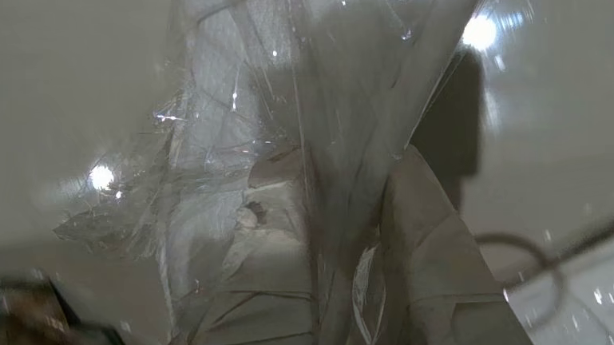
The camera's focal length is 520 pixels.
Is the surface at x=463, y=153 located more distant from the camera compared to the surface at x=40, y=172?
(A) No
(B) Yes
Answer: (A) No
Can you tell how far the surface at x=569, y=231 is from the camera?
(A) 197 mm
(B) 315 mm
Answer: (B) 315 mm
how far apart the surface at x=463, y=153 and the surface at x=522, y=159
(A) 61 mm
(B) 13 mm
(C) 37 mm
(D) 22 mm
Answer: (C) 37 mm
